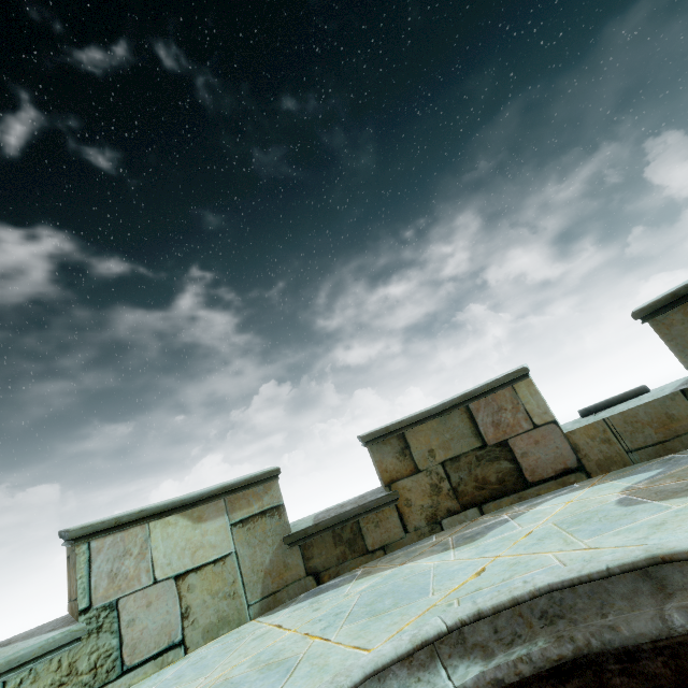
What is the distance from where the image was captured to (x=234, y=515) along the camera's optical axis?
4113mm

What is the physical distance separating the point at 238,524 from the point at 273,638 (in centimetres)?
146

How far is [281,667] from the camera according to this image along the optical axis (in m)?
2.19

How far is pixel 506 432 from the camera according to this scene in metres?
4.39

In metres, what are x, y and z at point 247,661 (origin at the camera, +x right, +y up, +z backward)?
(-0.70, -2.32, -2.52)

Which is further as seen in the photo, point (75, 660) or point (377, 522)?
point (377, 522)

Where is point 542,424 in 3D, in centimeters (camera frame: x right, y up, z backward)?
(245, -99, -425)

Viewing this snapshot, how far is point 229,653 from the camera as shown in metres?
2.89

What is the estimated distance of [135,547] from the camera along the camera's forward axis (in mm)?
3557

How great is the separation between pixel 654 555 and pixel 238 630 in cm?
371

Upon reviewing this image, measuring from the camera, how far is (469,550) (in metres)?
3.04

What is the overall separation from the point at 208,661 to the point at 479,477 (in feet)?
11.1

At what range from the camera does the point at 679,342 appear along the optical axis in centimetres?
354

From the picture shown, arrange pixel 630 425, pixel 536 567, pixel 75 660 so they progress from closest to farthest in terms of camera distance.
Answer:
pixel 536 567 < pixel 75 660 < pixel 630 425

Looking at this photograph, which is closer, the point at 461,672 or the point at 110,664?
the point at 461,672

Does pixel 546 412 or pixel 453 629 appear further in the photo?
pixel 546 412

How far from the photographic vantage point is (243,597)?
12.4 feet

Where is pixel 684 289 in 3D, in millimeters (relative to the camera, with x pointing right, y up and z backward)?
(3396, 542, -3434)

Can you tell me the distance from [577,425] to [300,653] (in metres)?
3.83

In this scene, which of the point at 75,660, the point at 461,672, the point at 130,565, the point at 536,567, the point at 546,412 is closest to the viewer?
the point at 461,672

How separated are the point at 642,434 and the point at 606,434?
0.31 meters

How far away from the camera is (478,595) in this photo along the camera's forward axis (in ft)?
6.81

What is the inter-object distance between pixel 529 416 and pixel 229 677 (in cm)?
394
